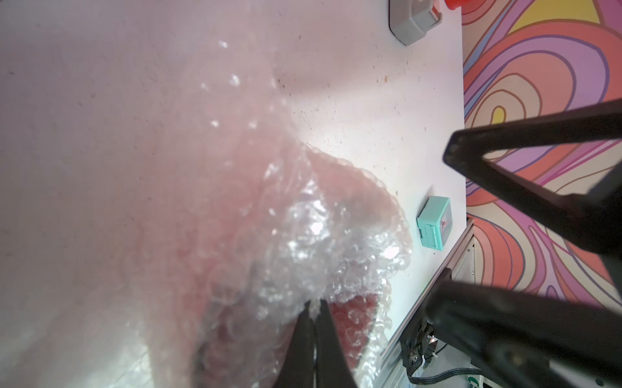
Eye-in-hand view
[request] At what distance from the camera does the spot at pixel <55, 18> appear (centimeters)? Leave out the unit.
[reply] 8.9
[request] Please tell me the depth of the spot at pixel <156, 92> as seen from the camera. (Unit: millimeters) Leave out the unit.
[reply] 112
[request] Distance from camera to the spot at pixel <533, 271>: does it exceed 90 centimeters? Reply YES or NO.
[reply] NO
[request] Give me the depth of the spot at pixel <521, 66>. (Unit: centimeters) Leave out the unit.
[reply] 42.6
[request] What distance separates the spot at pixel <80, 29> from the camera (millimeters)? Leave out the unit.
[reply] 94
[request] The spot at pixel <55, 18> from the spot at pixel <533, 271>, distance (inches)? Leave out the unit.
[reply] 30.7
